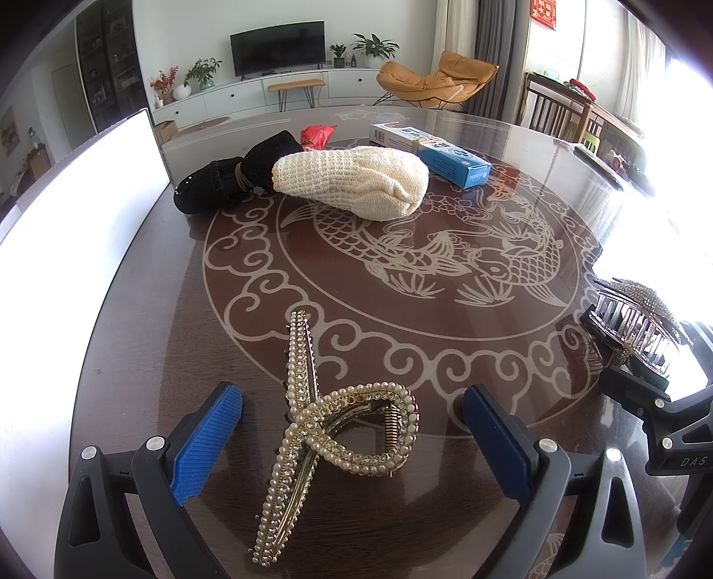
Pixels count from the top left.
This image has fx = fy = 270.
(1) Is point column 337, row 325 out past 8 centimetres from the camera? Answer yes or no.
Solution: yes
(2) Looking at this photo, what's the depth of point column 384, row 264?
Solution: 16.0 centimetres
(3) What depth does the camera see point column 285, row 440 at?
Solution: 7.9 centimetres
(4) How far is point column 299, row 314 located from point column 317, row 471?
Solution: 6.9 centimetres
(5) what is distance between point column 550, row 134 and point column 337, row 325
Solution: 245.5 centimetres
(6) distance from camera to point column 317, row 471?
Solution: 9.7 centimetres
